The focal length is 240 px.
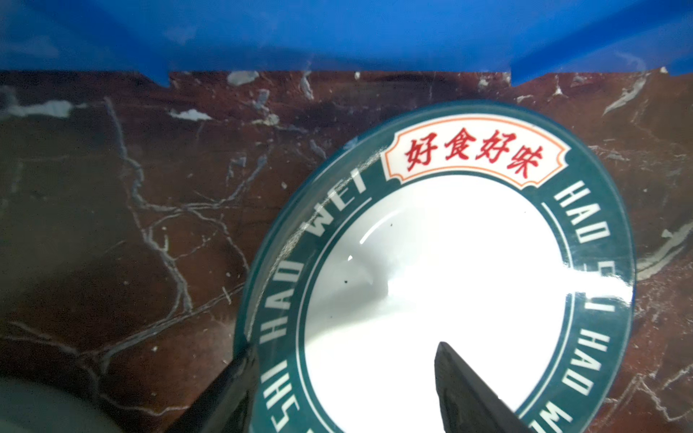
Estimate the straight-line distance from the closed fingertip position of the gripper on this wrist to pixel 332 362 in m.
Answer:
0.034

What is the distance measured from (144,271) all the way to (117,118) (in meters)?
0.063

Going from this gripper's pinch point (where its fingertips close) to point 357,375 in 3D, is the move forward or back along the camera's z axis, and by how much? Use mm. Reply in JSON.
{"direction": "forward", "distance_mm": 33}

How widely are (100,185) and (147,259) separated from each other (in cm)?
3.5

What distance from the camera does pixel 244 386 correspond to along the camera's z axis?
0.080 meters

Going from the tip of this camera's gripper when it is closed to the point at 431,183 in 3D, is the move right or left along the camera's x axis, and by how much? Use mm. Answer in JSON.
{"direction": "right", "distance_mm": 40}

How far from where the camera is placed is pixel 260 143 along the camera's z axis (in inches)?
4.44

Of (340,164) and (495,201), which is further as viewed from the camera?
(495,201)

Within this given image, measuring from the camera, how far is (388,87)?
0.390 ft

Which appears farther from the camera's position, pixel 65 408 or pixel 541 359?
pixel 541 359

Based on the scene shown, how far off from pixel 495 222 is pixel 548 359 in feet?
0.292

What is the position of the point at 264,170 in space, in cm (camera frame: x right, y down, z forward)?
(-3.9, -2.0, 11.5)

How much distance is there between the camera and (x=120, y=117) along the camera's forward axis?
102 millimetres

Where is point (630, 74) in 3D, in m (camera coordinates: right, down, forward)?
(0.167, -0.078, 0.143)

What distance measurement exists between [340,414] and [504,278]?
0.111 metres

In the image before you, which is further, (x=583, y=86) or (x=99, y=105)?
(x=583, y=86)

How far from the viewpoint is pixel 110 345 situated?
11.4 cm

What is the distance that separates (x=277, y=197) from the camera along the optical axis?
0.386 feet

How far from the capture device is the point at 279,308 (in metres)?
0.102

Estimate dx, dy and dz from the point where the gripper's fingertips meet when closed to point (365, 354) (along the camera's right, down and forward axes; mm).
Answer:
(11, 17, 33)

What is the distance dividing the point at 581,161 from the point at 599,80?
69 millimetres

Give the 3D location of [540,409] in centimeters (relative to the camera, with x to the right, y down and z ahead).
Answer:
(11.4, 10.6, 14.2)

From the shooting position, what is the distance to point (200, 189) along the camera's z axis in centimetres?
11.1

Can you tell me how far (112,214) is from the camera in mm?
106

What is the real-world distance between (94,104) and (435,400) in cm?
21.3
